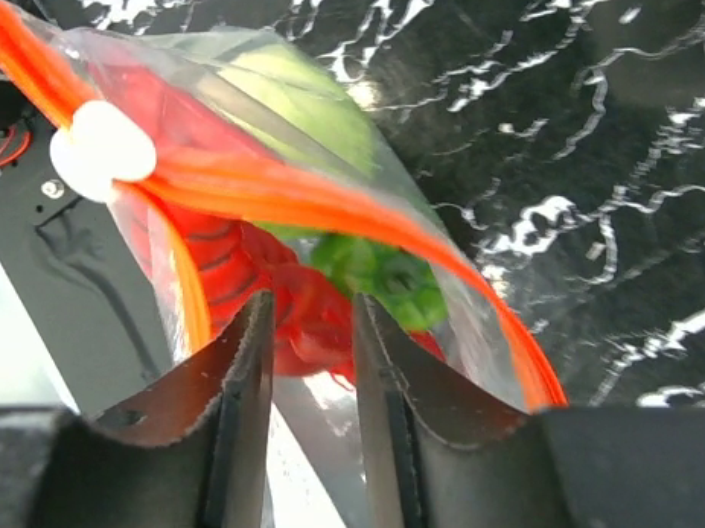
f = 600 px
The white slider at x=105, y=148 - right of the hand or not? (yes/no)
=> No.
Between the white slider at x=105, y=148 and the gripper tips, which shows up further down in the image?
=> The gripper tips.
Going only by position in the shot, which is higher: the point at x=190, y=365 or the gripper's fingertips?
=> The gripper's fingertips.
